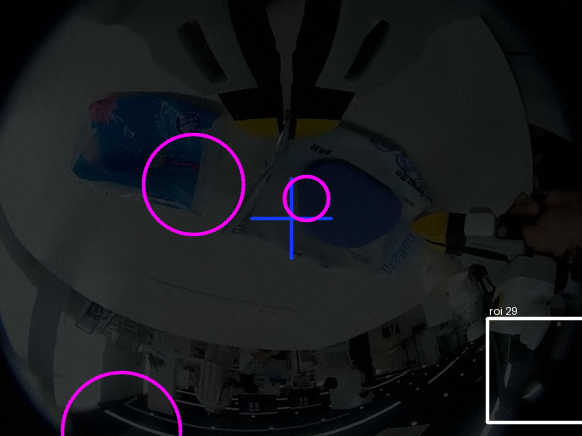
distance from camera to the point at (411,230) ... 17.6cm
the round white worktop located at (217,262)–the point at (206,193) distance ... 11.5cm
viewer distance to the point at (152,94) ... 9.3cm
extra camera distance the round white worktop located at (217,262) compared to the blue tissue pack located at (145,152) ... 13.3cm
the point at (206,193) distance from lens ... 16.2cm
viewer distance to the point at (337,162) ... 14.0cm
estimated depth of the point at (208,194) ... 16.4cm
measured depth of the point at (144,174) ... 10.4cm
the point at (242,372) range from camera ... 177.5cm
